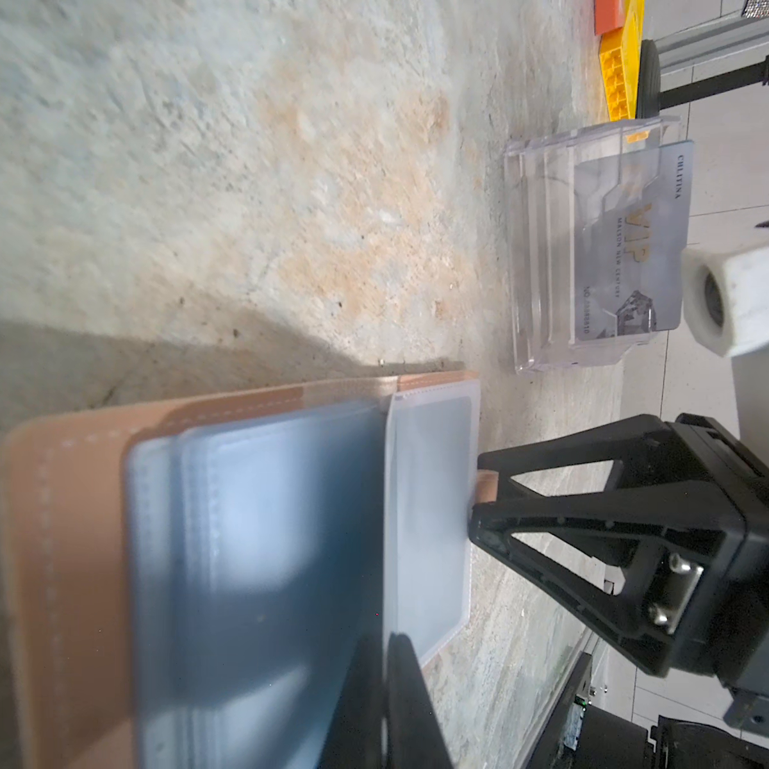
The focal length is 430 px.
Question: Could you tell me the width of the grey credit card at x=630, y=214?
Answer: ~5.5 cm.

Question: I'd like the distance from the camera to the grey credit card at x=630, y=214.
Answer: ~21.9 cm.

